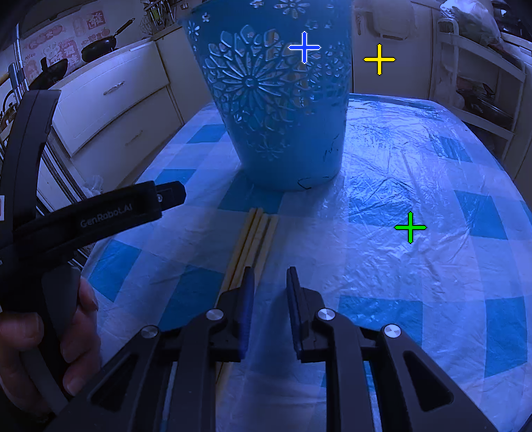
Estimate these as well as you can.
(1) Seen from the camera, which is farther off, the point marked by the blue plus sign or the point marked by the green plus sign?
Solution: the point marked by the green plus sign
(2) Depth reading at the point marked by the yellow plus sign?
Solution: 62.5 centimetres
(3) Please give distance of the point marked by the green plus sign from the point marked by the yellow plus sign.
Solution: 90.4 centimetres
